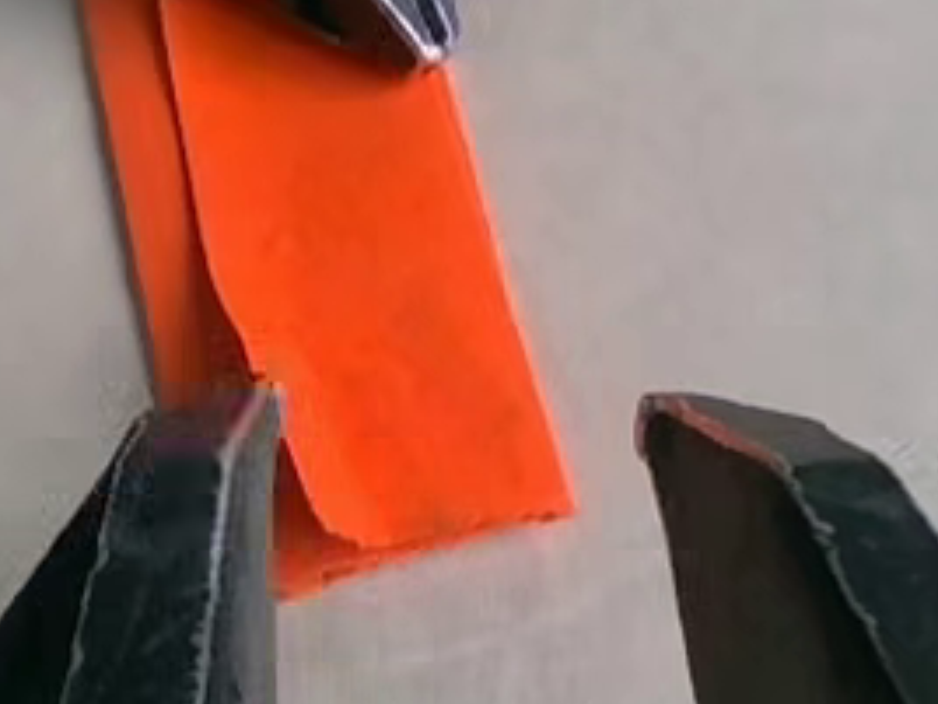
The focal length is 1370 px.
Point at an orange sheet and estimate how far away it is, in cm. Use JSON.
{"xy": [313, 243], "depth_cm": 16.5}
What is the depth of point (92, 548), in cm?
7.3
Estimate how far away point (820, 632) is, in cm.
7.1
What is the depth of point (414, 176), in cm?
16.9
